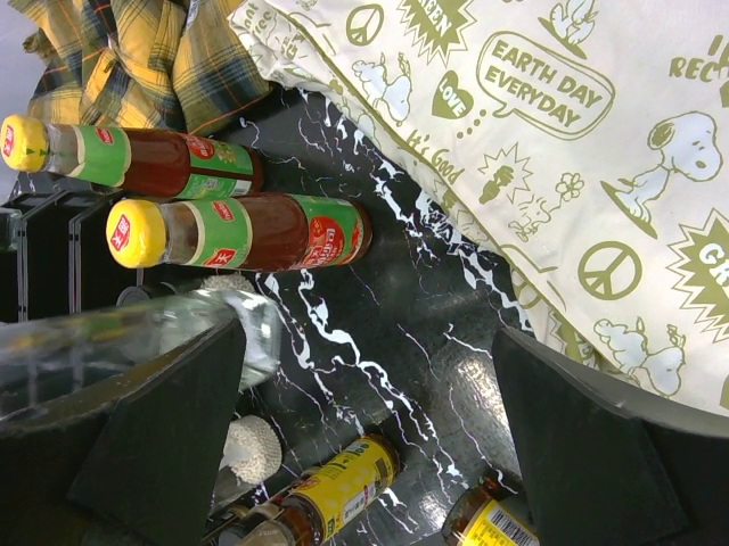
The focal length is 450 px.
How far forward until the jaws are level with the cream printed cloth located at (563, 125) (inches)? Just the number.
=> 5.3
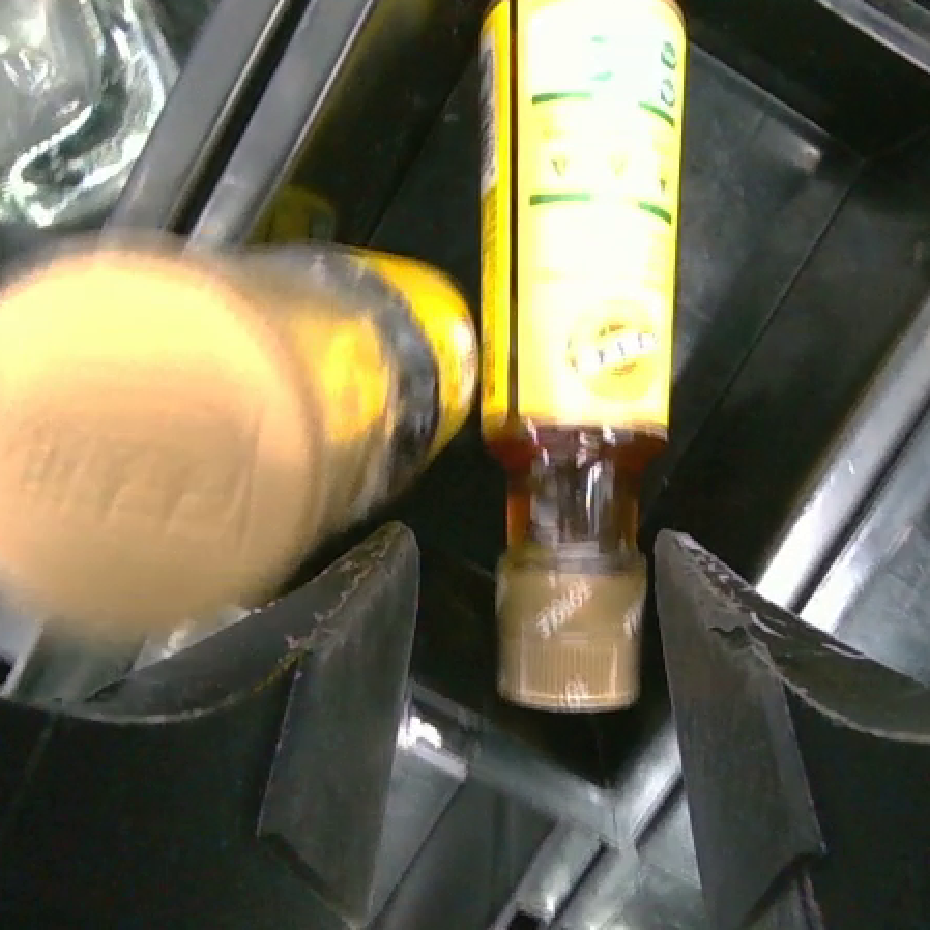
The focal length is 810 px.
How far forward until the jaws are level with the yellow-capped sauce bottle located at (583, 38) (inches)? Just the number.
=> 2.9
